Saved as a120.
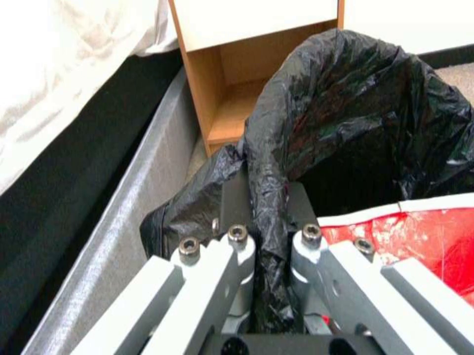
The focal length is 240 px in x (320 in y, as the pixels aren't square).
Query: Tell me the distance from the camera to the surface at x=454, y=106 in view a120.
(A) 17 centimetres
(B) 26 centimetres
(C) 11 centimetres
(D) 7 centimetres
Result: A
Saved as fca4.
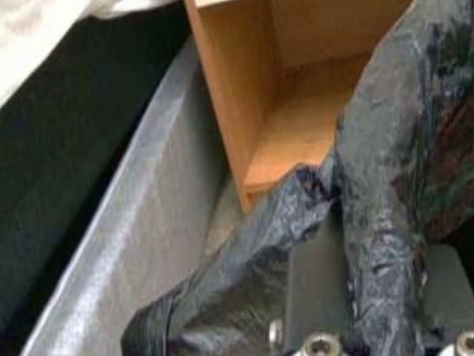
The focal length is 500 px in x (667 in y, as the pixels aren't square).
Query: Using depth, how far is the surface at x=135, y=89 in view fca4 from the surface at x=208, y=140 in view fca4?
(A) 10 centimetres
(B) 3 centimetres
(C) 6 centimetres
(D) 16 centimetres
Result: D
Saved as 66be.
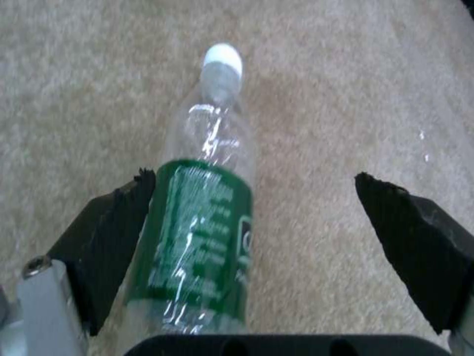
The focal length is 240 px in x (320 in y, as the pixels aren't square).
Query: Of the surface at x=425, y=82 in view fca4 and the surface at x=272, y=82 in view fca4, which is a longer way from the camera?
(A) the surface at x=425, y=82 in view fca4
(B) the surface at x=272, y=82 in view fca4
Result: B
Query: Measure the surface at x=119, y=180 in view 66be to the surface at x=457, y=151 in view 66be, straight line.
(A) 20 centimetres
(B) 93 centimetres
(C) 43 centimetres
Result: C
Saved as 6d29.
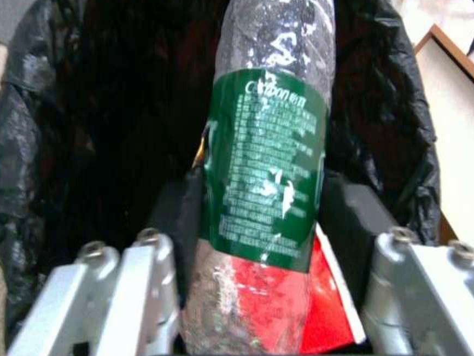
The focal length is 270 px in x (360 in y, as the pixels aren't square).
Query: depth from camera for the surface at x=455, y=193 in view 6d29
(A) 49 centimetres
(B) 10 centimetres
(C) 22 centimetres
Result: A
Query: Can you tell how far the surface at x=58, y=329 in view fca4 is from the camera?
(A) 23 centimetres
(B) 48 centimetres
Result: B
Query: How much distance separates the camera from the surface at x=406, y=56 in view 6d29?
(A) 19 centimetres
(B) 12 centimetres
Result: A
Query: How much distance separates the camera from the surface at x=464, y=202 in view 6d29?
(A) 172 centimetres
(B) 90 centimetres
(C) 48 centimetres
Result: C
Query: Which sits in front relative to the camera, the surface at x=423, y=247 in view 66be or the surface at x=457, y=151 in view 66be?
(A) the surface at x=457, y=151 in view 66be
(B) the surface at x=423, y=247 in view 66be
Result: B
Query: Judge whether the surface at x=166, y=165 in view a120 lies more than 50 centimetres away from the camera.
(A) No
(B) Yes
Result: B
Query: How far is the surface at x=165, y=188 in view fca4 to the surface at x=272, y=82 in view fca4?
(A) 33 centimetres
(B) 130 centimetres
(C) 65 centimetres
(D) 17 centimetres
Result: A
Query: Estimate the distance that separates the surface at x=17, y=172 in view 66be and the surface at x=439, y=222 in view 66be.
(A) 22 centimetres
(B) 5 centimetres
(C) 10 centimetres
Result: A
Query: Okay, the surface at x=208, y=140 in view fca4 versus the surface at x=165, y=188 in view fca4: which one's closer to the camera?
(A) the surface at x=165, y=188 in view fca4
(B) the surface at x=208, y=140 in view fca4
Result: A
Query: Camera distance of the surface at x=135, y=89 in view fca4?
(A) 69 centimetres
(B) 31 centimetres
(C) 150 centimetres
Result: A
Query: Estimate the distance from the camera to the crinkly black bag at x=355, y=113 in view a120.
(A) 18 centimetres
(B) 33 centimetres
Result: A
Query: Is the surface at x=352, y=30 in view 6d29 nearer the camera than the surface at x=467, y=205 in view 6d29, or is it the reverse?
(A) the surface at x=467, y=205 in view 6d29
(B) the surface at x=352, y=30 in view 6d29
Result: B
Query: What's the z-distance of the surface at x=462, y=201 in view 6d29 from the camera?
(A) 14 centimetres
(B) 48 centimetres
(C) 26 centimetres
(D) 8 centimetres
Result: B
